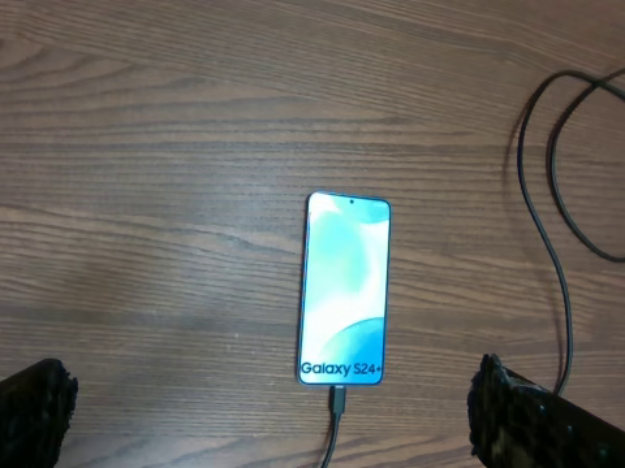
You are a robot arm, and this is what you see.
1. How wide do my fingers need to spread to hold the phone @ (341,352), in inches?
roughly 2.9 inches
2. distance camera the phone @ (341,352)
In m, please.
roughly 0.347 meters
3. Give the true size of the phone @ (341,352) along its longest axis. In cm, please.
roughly 15.7 centimeters
